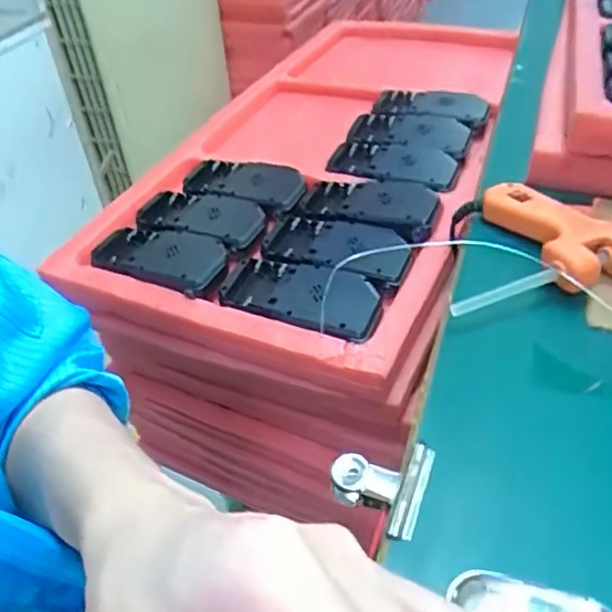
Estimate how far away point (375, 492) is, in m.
0.296
